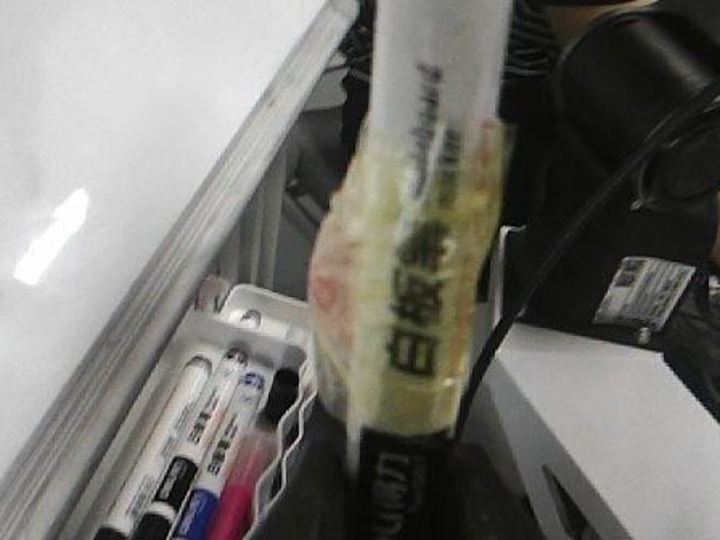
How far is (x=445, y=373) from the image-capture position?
107 mm

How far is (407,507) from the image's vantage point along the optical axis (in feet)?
0.37

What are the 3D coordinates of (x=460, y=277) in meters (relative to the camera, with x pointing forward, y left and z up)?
(0.101, -0.013, -0.001)

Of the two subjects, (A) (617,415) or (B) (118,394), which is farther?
(A) (617,415)

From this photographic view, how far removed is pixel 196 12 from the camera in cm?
36.0

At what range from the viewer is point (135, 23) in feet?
1.06

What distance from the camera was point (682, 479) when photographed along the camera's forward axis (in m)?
0.42

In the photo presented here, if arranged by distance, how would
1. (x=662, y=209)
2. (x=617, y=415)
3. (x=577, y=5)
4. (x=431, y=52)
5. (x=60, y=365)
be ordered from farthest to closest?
(x=577, y=5) → (x=617, y=415) → (x=662, y=209) → (x=60, y=365) → (x=431, y=52)

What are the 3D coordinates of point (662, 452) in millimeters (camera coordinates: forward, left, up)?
(424, -164, -99)

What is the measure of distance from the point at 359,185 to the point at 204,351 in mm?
390

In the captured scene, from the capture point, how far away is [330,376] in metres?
0.12

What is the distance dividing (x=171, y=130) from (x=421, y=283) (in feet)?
0.78

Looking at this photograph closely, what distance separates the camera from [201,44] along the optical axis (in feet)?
1.16

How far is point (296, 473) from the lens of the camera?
10.2cm

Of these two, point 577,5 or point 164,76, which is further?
point 577,5

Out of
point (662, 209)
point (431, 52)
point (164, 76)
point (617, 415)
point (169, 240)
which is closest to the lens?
point (431, 52)

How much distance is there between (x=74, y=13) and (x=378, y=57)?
23.8cm

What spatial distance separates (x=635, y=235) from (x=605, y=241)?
1.5 cm

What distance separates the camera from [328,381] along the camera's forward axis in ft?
0.40

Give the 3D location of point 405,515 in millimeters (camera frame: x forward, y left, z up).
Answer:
(113, -7, -35)

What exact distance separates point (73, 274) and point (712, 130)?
0.892 ft

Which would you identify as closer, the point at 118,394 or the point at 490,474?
the point at 490,474

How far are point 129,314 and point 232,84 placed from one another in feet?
0.46
